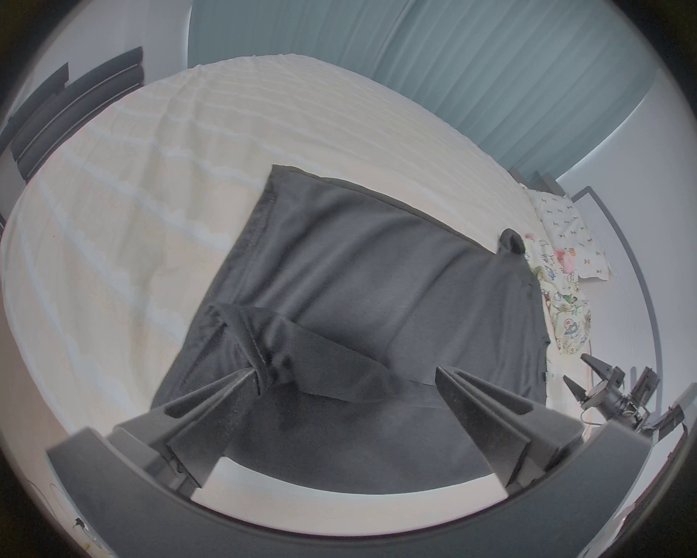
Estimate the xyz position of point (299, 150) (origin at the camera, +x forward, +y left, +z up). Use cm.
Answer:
(22.6, 6.7, 17.7)

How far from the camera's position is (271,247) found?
148mm

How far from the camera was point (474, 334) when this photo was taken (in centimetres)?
20.4

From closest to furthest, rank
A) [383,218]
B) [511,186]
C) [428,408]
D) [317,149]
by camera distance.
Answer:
1. [428,408]
2. [383,218]
3. [317,149]
4. [511,186]

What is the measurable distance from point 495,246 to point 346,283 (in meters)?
0.358

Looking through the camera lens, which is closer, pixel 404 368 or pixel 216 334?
pixel 216 334

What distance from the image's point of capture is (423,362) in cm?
16.3

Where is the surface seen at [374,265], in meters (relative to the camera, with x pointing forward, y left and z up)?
(0.184, -0.026, 0.013)

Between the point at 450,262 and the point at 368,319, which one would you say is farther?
the point at 450,262

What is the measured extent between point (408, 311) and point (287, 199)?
0.513ft

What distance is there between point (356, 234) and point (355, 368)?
0.415ft

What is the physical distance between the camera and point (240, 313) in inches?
4.69

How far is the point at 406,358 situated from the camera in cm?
15.9

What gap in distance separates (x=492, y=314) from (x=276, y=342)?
11.22 inches

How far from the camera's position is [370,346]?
0.148 metres

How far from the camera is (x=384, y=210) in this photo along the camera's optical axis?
22.2 cm

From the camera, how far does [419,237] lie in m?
0.227

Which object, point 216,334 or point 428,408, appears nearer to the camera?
point 216,334

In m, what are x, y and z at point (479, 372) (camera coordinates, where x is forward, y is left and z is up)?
(0.185, -0.159, -0.112)

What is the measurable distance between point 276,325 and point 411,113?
0.844 m

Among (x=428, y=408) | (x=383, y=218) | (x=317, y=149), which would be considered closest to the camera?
(x=428, y=408)

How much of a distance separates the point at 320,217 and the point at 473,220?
32.5 centimetres

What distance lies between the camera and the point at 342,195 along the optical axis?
20.0 cm
